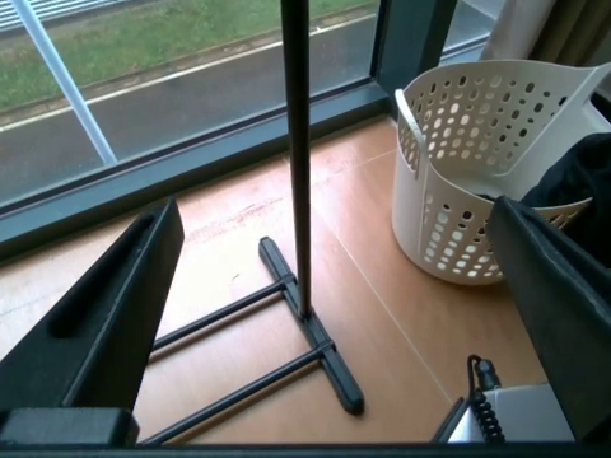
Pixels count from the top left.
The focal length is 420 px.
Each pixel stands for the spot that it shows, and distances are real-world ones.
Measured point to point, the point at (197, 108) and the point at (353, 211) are 48.4 cm apart.
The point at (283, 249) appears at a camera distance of 100.3 cm.
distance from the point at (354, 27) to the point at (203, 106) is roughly 45.1 cm
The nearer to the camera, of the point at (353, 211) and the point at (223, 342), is the point at (223, 342).
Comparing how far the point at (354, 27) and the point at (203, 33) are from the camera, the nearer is the point at (203, 33).
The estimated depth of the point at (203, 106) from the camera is 108.6 cm.
